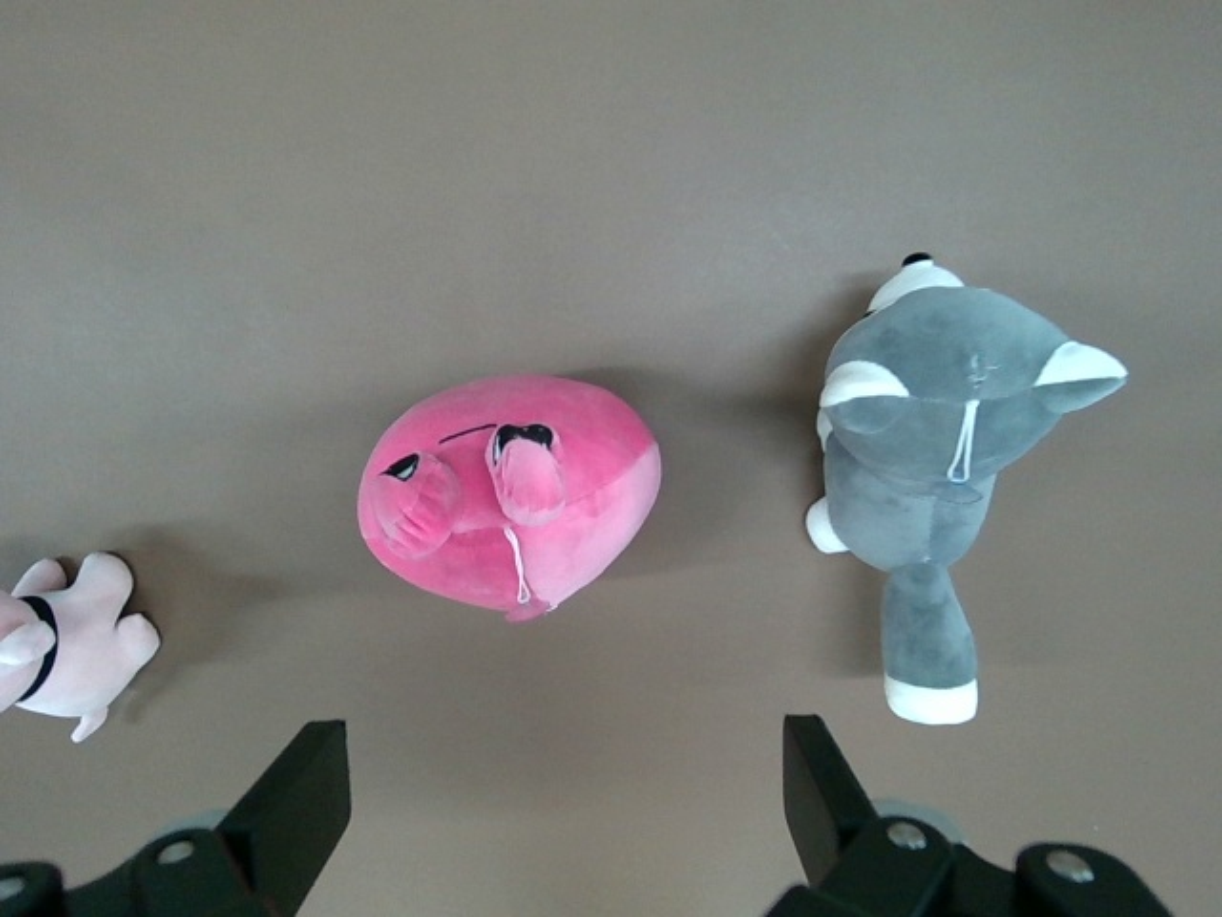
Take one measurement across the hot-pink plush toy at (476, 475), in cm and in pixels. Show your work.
Actual size ≈ 16.0 cm
Endpoints: (380, 440), (634, 533)
Size in pixels = √((634 - 380)² + (533 - 440)²) = 270 px
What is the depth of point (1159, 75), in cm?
45.5
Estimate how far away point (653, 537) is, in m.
0.544
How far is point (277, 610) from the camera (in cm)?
58.3
